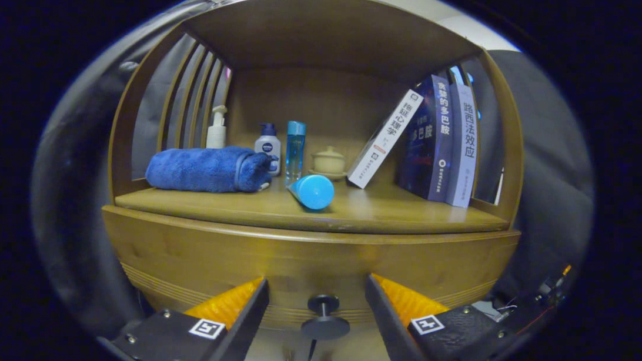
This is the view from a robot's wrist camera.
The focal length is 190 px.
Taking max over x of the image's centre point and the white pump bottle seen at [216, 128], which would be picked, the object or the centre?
the centre
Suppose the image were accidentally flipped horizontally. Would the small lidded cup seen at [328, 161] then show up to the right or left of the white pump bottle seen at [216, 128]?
left
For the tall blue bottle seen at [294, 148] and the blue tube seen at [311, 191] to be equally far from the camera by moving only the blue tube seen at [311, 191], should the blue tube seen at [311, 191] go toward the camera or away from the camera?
away from the camera
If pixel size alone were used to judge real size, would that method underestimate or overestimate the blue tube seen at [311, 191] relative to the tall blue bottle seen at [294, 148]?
overestimate
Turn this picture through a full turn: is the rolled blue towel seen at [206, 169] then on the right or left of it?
left
